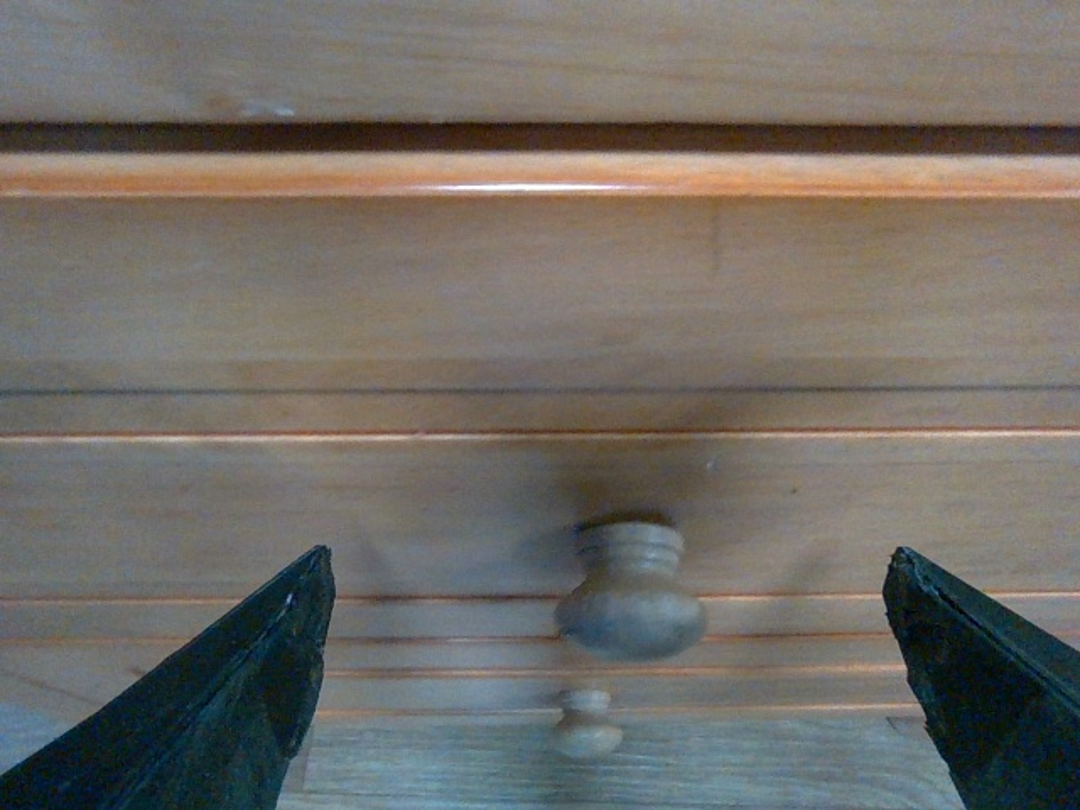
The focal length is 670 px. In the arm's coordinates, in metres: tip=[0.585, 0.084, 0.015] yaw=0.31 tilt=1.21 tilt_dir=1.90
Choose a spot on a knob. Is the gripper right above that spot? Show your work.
Knob: pixel (630, 591)
Spot straight below the gripper: (593, 564)
Offset right in the picture ≈ 0.006 m
Offset up in the picture ≈ -0.003 m
Picture right, in the arm's axes = (cos(yaw), sin(yaw)) = (cos(0.31), sin(0.31)) = (0.952, 0.305)
Picture up, in the arm's axes = (-sin(yaw), cos(yaw)) = (-0.305, 0.952)
Move = offset right × picture right + offset up × picture up = 0.006 × (0.952, 0.305) + (-0.003) × (-0.305, 0.952) = (0.007, -0.001) m
New position = tip + move = (0.585, 0.084) + (0.007, -0.001) = (0.592, 0.083) m
Distance to move = √(0.007² + (-0.001)²) = 0.007 m
Lined up (within 0.02 m)? 0.007 < 0.02, so yes
